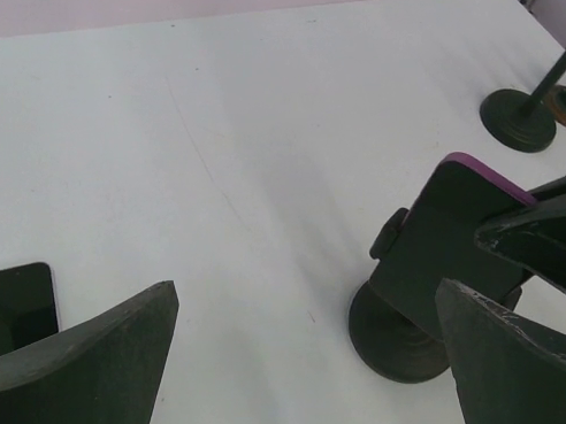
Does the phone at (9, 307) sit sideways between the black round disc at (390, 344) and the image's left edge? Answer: yes
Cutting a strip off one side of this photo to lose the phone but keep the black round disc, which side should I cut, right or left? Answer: left
